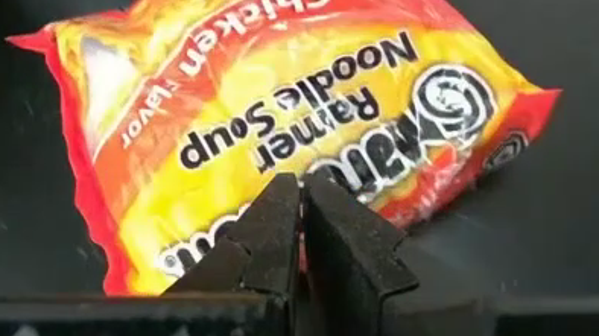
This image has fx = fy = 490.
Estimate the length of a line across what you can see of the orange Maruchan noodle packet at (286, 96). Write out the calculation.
True size ≈ 11.8 cm
Endpoints: (74, 195), (462, 15)
Size in the image = √((462 − 74)² + (195 − 15)²) = 428 px
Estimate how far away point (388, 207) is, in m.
0.117
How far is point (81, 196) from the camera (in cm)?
13.6
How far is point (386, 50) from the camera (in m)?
0.124
